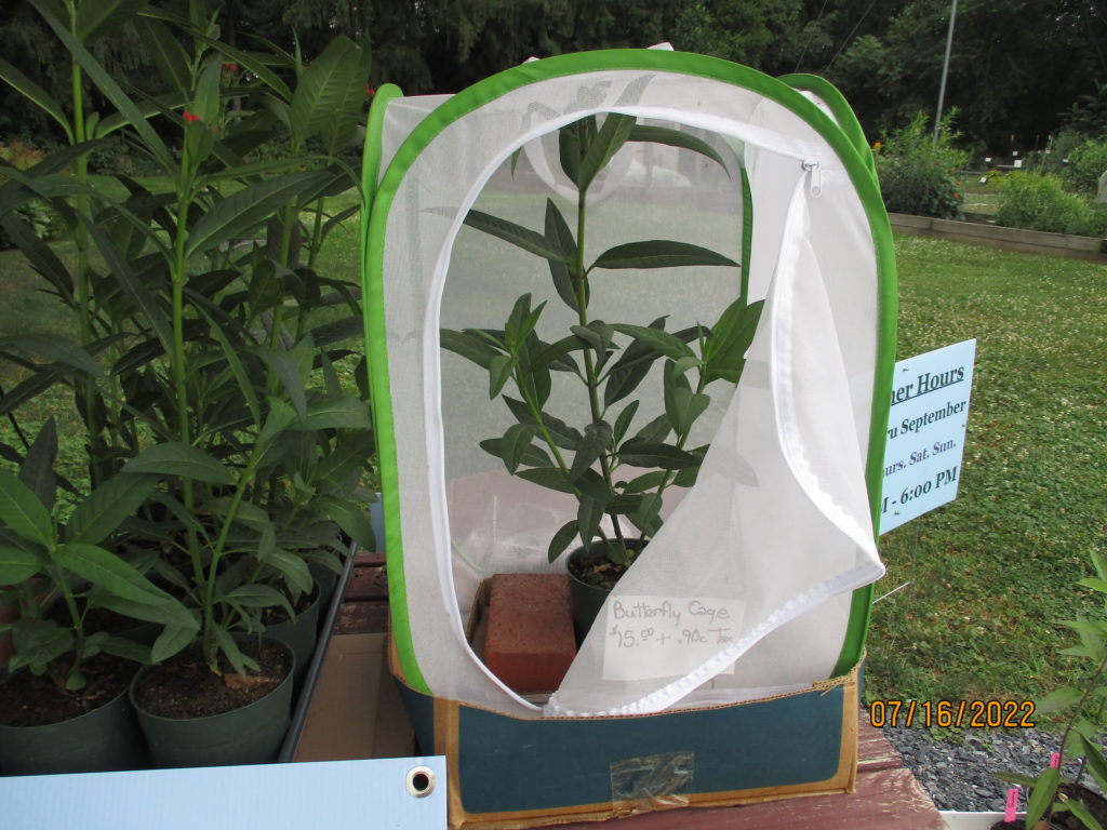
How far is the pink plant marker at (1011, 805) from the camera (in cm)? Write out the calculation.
Opposite edges: (1014, 786), (1009, 823)
Physical size across the view ≈ 4.7 cm
Size in the image = sqrt((1014 - 1009)^2 + (823 - 786)^2) = 37 px
Focal length ≈ 800 px
Distance = focal length * physical size / size in the image = 800 * 4.7 / 37 = 101.6 cm
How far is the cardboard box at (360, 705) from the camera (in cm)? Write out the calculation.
Opposite edges: (353, 634), (353, 760)
Physical size across the view ≈ 17.3 cm
Size in the image = 760 - 634 = 126 px
Distance = focal length * physical size / size in the image = 800 * 17.3 / 126 = 109.8 cm
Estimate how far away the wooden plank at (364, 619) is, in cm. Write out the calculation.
Opposite edges: (337, 618), (388, 616)
Physical size across the view ≈ 8.4 cm
Size in the image = sqrt((388 - 337)^2 + (618 - 616)^2) = 51 px
Distance = focal length * physical size / size in the image = 800 * 8.4 / 51 = 131.8 cm
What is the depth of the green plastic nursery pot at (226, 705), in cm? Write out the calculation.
Opposite edges: (130, 699), (292, 699)
Physical size across the view ≈ 17.6 cm
Size in the image = 292 - 130 = 162 px
Distance = focal length * physical size / size in the image = 800 * 17.6 / 162 = 86.9 cm
